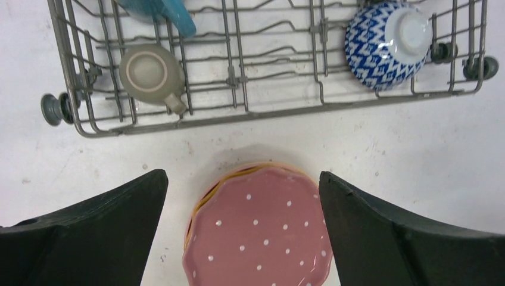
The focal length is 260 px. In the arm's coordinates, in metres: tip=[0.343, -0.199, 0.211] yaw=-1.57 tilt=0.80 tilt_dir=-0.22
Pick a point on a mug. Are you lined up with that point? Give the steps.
Mug: pixel (151, 72)
Going straight down, the gripper lands at: (216, 143)
Error right in the image ≈ -0.069 m
Error up in the image ≈ 0.078 m
Image right, in the arm's axes = (cos(yaw), sin(yaw)) = (cos(-1.57), sin(-1.57)) = (0.001, -1.000)
Image up, in the arm's axes = (-sin(yaw), cos(yaw)) = (1.000, 0.001)
Move = error right × image right + error up × image up = -0.069 × (0.001, -1.000) + 0.078 × (1.000, 0.001) = (0.078, 0.069) m
Goal = tip + move = (0.343, -0.199) + (0.078, 0.069) = (0.421, -0.130) m
Length of the move = √(0.078² + 0.069²) = 0.104 m
Lined up (within 0.02 m)? 0.104 ≥ 0.02, so no
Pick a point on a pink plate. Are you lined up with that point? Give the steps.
Pink plate: pixel (258, 245)
Going straight down, the gripper lands at: (216, 143)
Error right in the image ≈ 0.047 m
Error up in the image ≈ -0.124 m
Image right, in the arm's axes = (cos(yaw), sin(yaw)) = (cos(-1.57), sin(-1.57)) = (0.001, -1.000)
Image up, in the arm's axes = (-sin(yaw), cos(yaw)) = (1.000, 0.001)
Move = error right × image right + error up × image up = 0.047 × (0.001, -1.000) + (-0.124) × (1.000, 0.001) = (-0.124, -0.047) m
Goal = tip + move = (0.343, -0.199) + (-0.124, -0.047) = (0.219, -0.246) m
Length of the move = √((-0.124)² + (-0.047)²) = 0.133 m
Lined up (within 0.02 m)? 0.133 ≥ 0.02, so no
